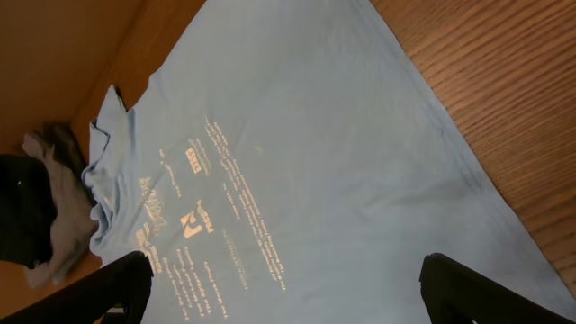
The distance from the camera to the spot at <360, 218> is 31.3 cm.
The spot at <230, 294> has a depth from the camera of 42.2 cm.
Of the two, the spot at <212, 130> and the spot at <59, 111>, the one nearest the camera is the spot at <212, 130>.
The spot at <287, 306> is at a depth of 36.9 cm.
From the look of it, the spot at <162, 213> is 50.3 cm from the camera.
The distance between the lens and the spot at <209, 43> is 42.5 cm.
